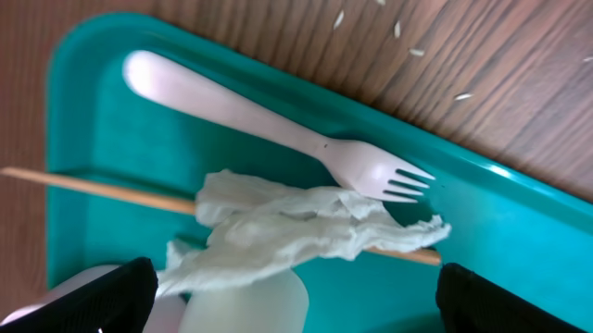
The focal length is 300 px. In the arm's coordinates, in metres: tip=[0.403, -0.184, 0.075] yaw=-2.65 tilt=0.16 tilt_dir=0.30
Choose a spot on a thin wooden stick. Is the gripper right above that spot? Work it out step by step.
Thin wooden stick: at (424, 255)
Going straight down, the gripper lands at: (313, 191)
Offset right in the image ≈ 0.063 m
Offset up in the image ≈ -0.044 m
Image right, in the arm's axes = (cos(yaw), sin(yaw)) = (cos(-2.65), sin(-2.65)) = (-0.882, -0.472)
Image up, in the arm's axes = (-sin(yaw), cos(yaw)) = (0.472, -0.882)
Move = offset right × image right + offset up × image up = 0.063 × (-0.882, -0.472) + (-0.044) × (0.472, -0.882) = (-0.076, 0.009) m
Goal = tip + move = (0.403, -0.184) + (-0.076, 0.009) = (0.327, -0.175) m
Length of the move = √((-0.076)² + 0.009²) = 0.077 m
Lined up (within 0.02 m)? 0.077 ≥ 0.02, so no
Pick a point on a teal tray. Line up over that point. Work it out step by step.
Teal tray: at (126, 142)
Going straight down, the gripper lands at: (313, 191)
Offset right in the image ≈ -0.106 m
Offset up in the image ≈ 0.014 m
Image right, in the arm's axes = (cos(yaw), sin(yaw)) = (cos(-2.65), sin(-2.65)) = (-0.882, -0.472)
Image up, in the arm's axes = (-sin(yaw), cos(yaw)) = (0.472, -0.882)
Move = offset right × image right + offset up × image up = -0.106 × (-0.882, -0.472) + 0.014 × (0.472, -0.882) = (0.100, 0.038) m
Goal = tip + move = (0.403, -0.184) + (0.100, 0.038) = (0.503, -0.146) m
Length of the move = √(0.100² + 0.038²) = 0.107 m
Lined up to begin with (within 0.02 m)? 0.107 ≥ 0.02, so no
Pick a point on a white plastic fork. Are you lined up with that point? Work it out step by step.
White plastic fork: at (361, 166)
Going straight down, the gripper lands at: (313, 191)
Offset right in the image ≈ 0.022 m
Offset up in the image ≈ 0.013 m
Image right, in the arm's axes = (cos(yaw), sin(yaw)) = (cos(-2.65), sin(-2.65)) = (-0.882, -0.472)
Image up, in the arm's axes = (-sin(yaw), cos(yaw)) = (0.472, -0.882)
Move = offset right × image right + offset up × image up = 0.022 × (-0.882, -0.472) + 0.013 × (0.472, -0.882) = (-0.013, -0.022) m
Goal = tip + move = (0.403, -0.184) + (-0.013, -0.022) = (0.390, -0.206) m
Length of the move = √((-0.013)² + (-0.022)²) = 0.026 m
Lined up (within 0.02 m)? 0.026 ≥ 0.02, so no
